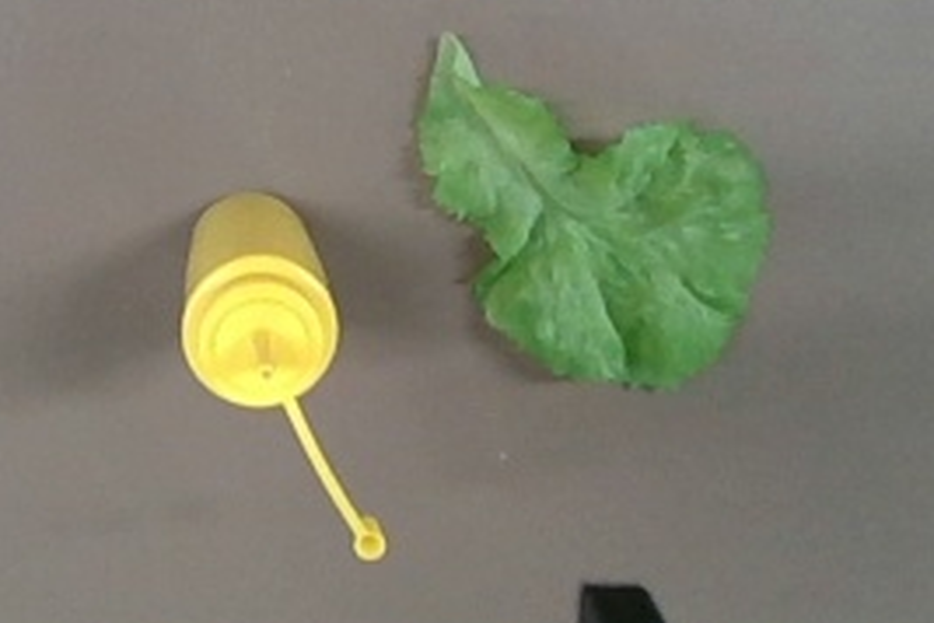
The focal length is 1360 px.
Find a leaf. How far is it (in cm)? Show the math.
Position in the image: (627, 246)
Endpoints: (432, 179), (749, 291)
Apparent size = sqrt((749 - 432)^2 + (291 - 179)^2) = 336 px
Physical size ≈ 14.0 cm
Depth = focal length * physical size / apparent size = 1360 * 14.0 / 336 = 56.7 cm
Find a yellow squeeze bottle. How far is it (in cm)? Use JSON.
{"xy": [260, 327], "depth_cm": 40.2}
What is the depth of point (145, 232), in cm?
55.1
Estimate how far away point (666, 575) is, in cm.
57.6
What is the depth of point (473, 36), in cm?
54.6
